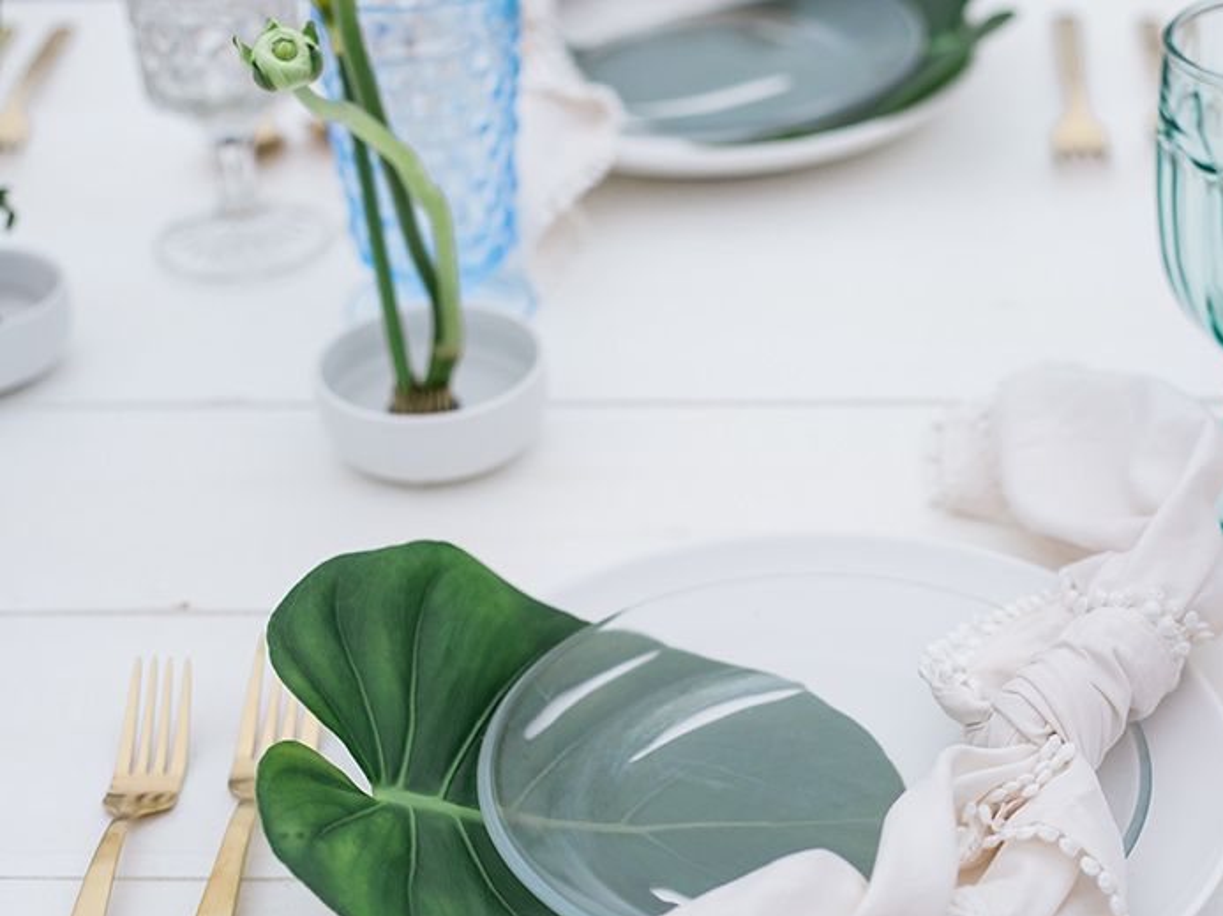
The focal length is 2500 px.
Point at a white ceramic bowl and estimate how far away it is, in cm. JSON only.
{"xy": [445, 435], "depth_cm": 106.7}
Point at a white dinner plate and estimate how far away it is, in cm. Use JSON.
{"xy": [1158, 855], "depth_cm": 86.3}
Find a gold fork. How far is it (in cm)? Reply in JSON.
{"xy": [89, 913], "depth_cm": 86.1}
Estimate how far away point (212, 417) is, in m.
1.14
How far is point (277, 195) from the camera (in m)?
1.32
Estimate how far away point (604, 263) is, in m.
1.26
